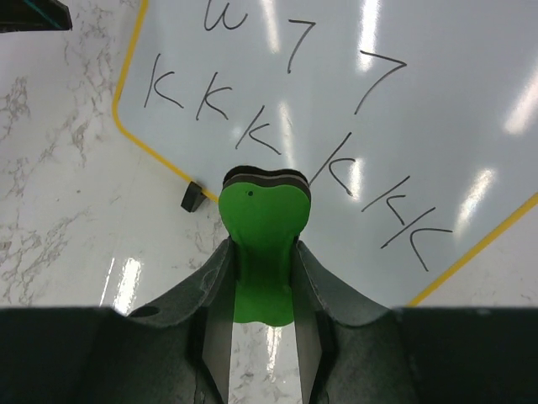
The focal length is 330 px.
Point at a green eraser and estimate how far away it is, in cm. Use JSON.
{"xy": [263, 218], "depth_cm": 13.7}
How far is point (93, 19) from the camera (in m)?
0.383
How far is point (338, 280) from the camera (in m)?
0.098
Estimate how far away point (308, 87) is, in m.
0.261
